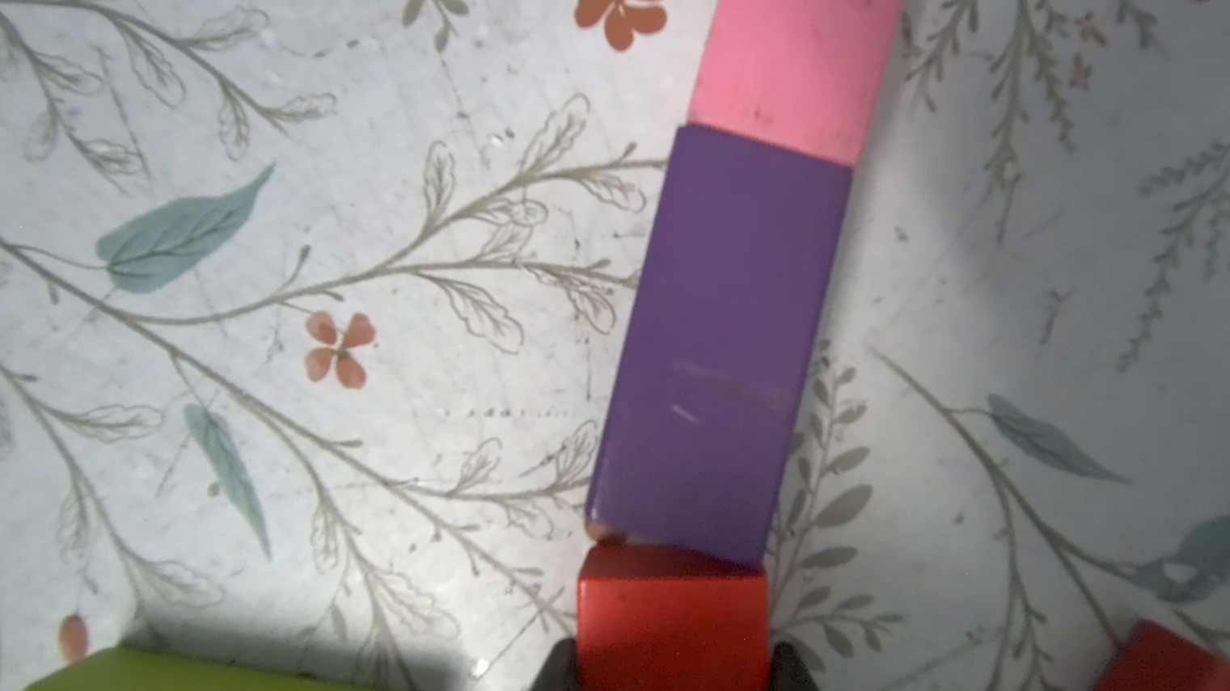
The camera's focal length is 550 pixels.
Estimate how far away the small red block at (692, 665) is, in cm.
8.5
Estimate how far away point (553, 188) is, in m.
0.10
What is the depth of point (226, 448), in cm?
9.8
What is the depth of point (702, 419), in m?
0.08
